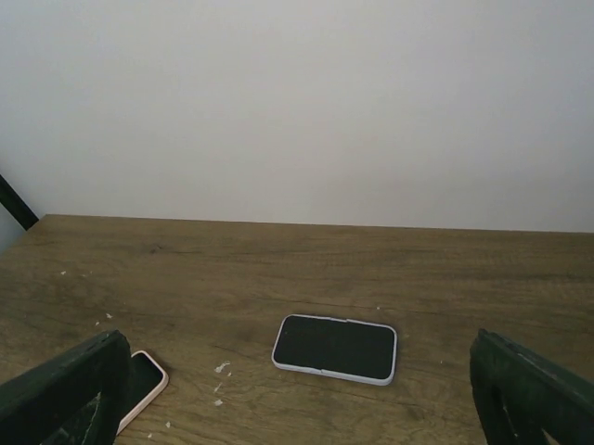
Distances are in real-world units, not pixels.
* **dist the spot at pixel (331, 390) to the spot at pixel (400, 339):** 10.8 centimeters
* **depth to the spot at pixel (45, 305):** 63.0 centimeters
* **range to the spot at pixel (331, 390):** 42.7 centimeters
* **range offset the spot at pixel (400, 339) behind the spot at pixel (409, 420):** 7.2 centimeters
* **the spot at pixel (510, 36) camera distance:** 39.3 centimeters
* **depth of the spot at pixel (197, 147):** 61.2 centimeters
